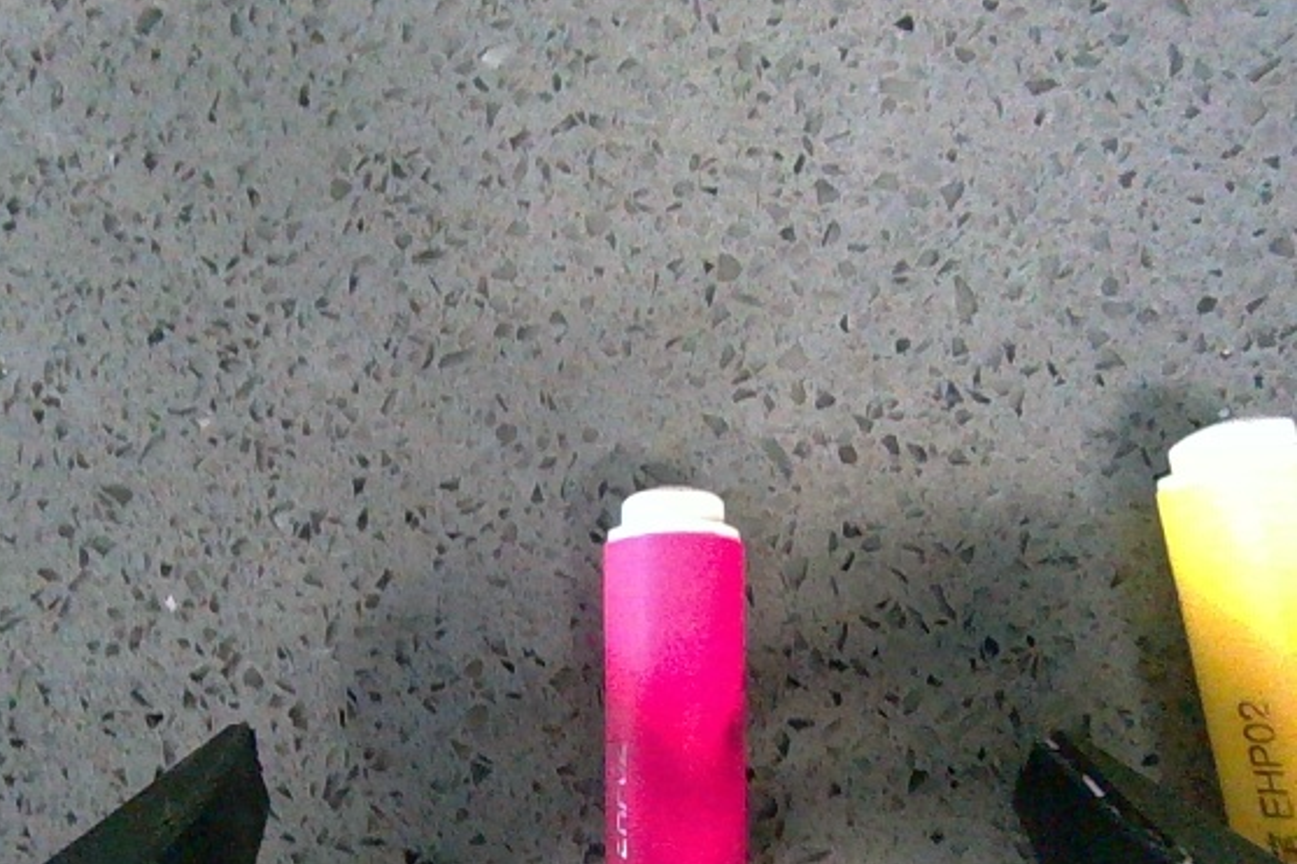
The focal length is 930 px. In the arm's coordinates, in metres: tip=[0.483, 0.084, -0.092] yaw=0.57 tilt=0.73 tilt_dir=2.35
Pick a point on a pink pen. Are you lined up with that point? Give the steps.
Pink pen: pixel (674, 560)
Going straight down, the gripper lands at: (625, 757)
Error right in the image ≈ 0.006 m
Error up in the image ≈ 0.020 m
Image right, in the arm's axes = (cos(yaw), sin(yaw)) = (cos(0.57), sin(0.57)) = (0.842, 0.540)
Image up, in the arm's axes = (-sin(yaw), cos(yaw)) = (-0.540, 0.842)
Move = error right × image right + error up × image up = 0.006 × (0.842, 0.540) + 0.020 × (-0.540, 0.842) = (-0.006, 0.020) m
Target = tip + move = (0.483, 0.084) + (-0.006, 0.020) = (0.477, 0.104) m
Distance to move = √((-0.006)² + 0.020²) = 0.021 m
Lined up (within 0.02 m)? 0.021 ≥ 0.02, so no
